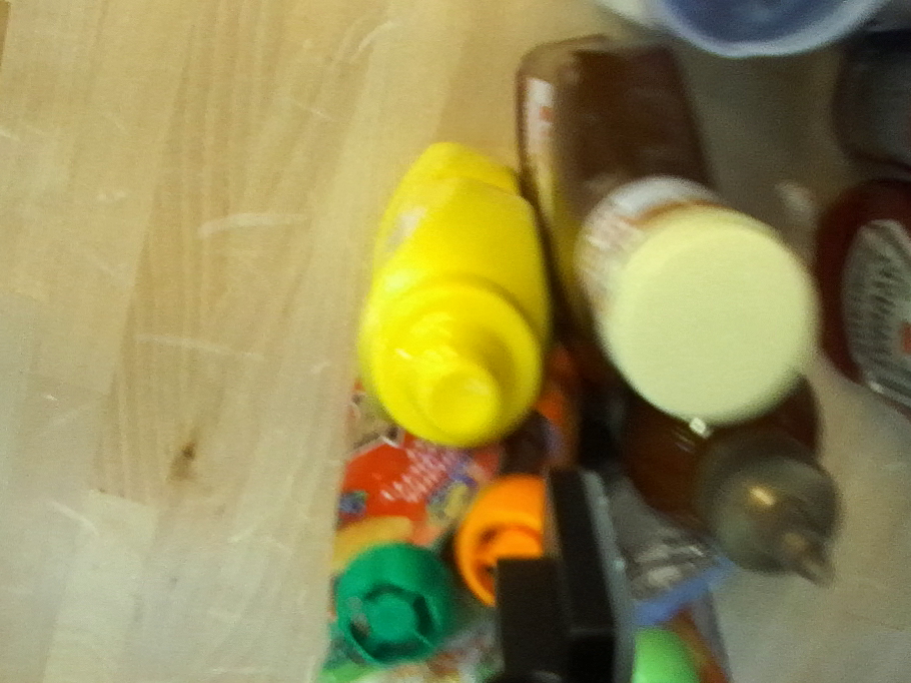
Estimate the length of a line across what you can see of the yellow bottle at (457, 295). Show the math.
Actual size ≈ 4.5 cm
Endpoints: (374, 280), (548, 312)
Size in the image = √((548 − 374)² + (312 − 280)²) = 177 px
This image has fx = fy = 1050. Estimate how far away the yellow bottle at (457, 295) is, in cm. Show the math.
Distance = focal length × actual size ÷ size in the image = 1050 × 4.5 ÷ 177 = 26.7 cm
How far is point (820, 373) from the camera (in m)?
0.399
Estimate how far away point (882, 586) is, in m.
0.441
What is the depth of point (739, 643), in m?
0.450
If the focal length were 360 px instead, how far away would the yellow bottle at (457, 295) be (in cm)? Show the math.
Distance = focal length × actual size ÷ size in the image = 360 × 4.5 ÷ 177 = 9.2 cm
